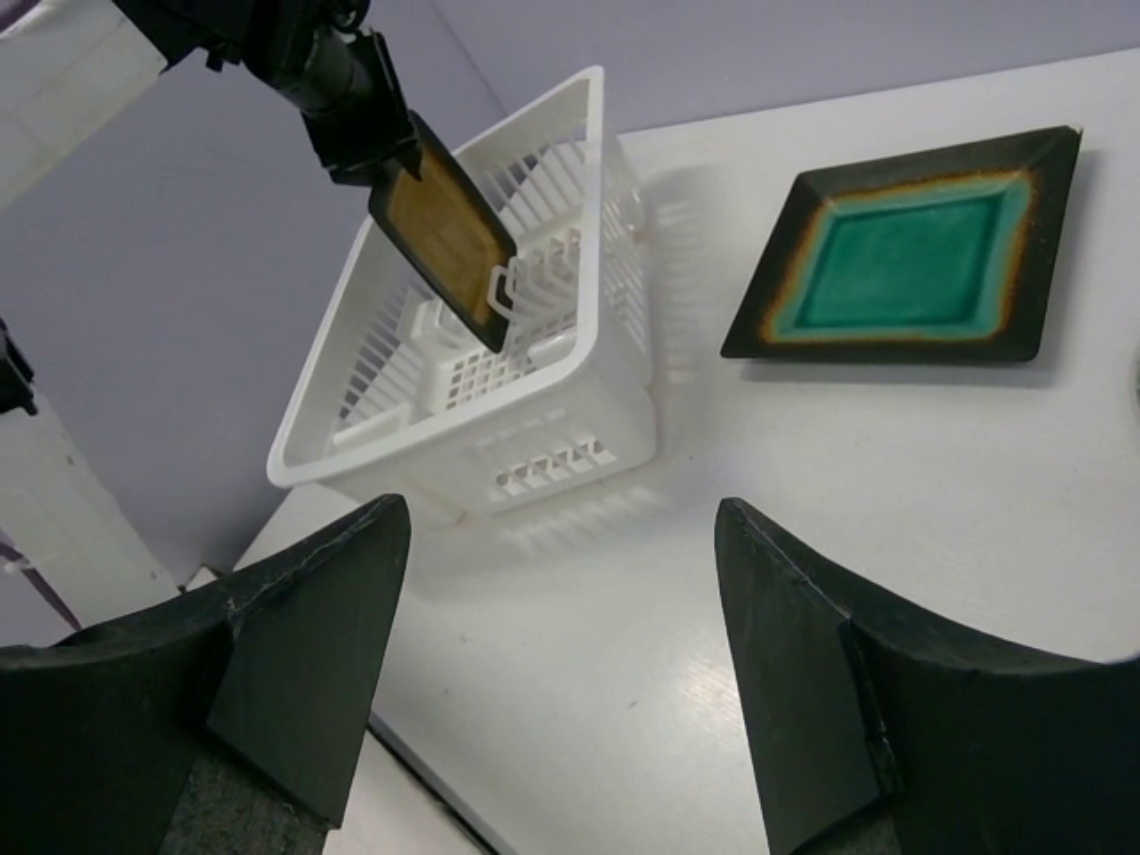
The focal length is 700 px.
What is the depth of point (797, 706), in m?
0.091
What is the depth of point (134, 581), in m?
0.469
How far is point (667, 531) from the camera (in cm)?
48.9
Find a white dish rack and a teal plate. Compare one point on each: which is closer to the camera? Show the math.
White dish rack: at (405, 408), depth: about 58.0 cm
Teal plate: at (912, 257), depth: about 49.6 cm
Depths: 49.6 < 58.0
Answer: teal plate
